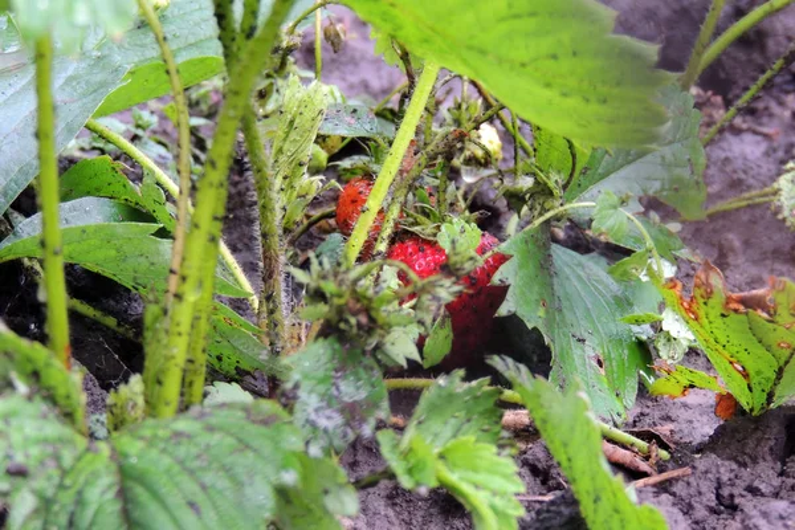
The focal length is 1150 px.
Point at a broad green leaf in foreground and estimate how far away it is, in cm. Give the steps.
Pixel: (575, 318)
Opposite edges: (518, 235), (634, 402)
Apparent size = sqrt((634 - 518)^2 + (402 - 235)^2) = 203 px
Real size: about 5.3 cm
Depth = focal length * real size / apparent size = 1150 * 5.3 / 203 = 30.0 cm
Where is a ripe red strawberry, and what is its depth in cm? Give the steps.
Pixel: (468, 301)
Opposite edges: (416, 236), (481, 358)
Apparent size = sqrt((481 - 416)^2 + (358 - 236)^2) = 138 px
Real size: about 3.8 cm
Depth = focal length * real size / apparent size = 1150 * 3.8 / 138 = 31.7 cm
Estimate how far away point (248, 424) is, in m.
0.205
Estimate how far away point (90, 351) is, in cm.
29.5
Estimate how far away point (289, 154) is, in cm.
29.4
